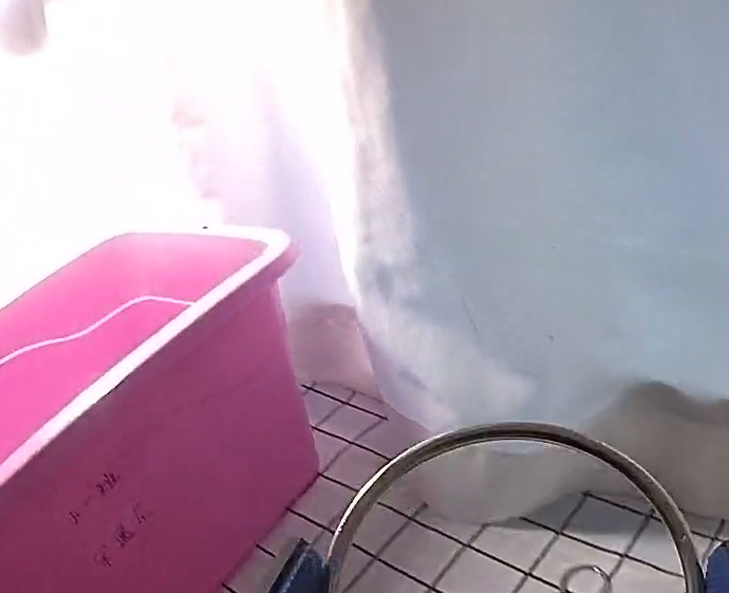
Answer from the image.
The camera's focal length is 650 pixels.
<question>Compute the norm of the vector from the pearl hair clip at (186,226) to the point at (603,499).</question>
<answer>I don't see a pearl hair clip.</answer>
